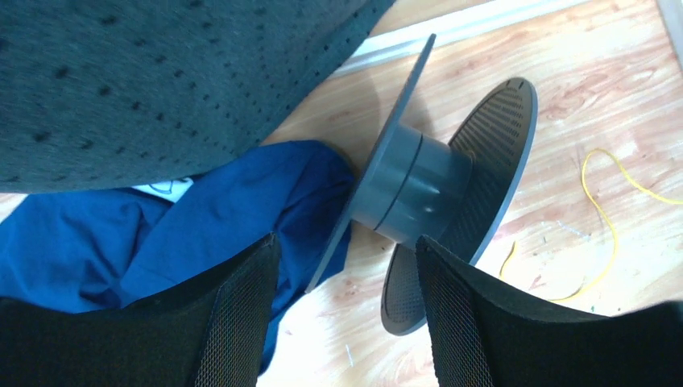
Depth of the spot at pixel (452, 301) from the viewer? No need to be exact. 96 millimetres
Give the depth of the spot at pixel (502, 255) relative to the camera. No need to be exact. 362 millimetres
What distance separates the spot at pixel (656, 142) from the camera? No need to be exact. 373 millimetres
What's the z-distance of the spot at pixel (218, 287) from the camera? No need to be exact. 87 millimetres
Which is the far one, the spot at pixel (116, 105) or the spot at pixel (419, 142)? the spot at pixel (419, 142)
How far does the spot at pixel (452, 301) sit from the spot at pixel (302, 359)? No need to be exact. 297 millimetres
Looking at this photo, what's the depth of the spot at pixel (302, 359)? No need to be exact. 350 millimetres
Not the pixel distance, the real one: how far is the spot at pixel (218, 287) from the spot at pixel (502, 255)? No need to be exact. 339 millimetres
